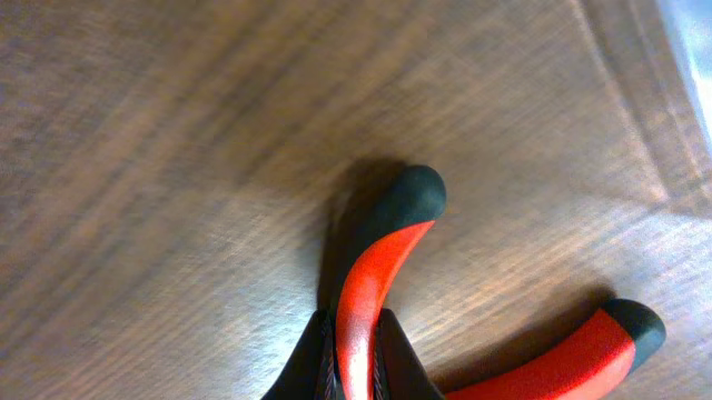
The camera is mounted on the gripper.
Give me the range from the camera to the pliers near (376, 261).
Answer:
3.1 in.
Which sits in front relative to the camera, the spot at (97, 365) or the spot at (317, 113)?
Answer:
The spot at (317, 113).
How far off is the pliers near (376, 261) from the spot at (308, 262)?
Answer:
0.8 in.
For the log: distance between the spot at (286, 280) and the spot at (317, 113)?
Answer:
1.7 in.
